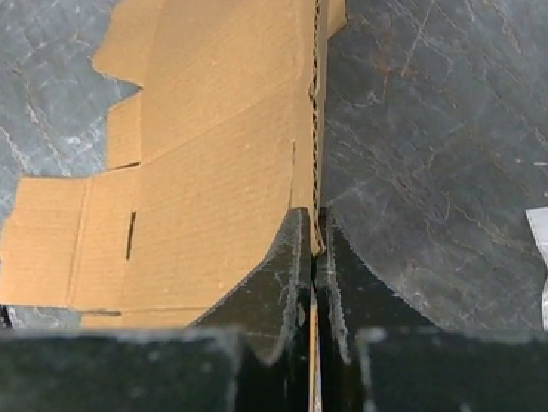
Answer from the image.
<question>If you stretched a string from the spot at pixel (139,120) straight to the spot at pixel (505,306), how long would it be?</question>
<answer>approx. 0.245m</answer>
<question>How far does the camera sit from the spot at pixel (356,209)?</question>
<answer>approx. 0.365m</answer>
<question>The spot at pixel (505,306) is how far from the camera?</question>
<answer>approx. 0.340m</answer>
<question>How far away does the spot at pixel (139,120) sit from the point where this was shot?</question>
<answer>approx. 0.353m</answer>
